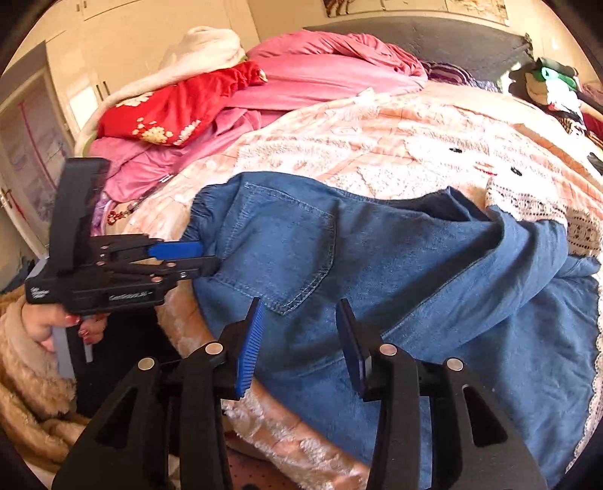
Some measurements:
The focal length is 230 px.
Let me know the depth of the spot at pixel (x=135, y=164). Give it in cm. Answer in JSON.
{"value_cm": 48.8}

what depth is the spot at pixel (x=258, y=207) at
Give it in cm. Answer in JSON.
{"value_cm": 21.7}

Pick the farther one: the spot at pixel (x=134, y=94) or the spot at pixel (x=462, y=292). Answer in JSON.
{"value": "spot at pixel (x=134, y=94)"}

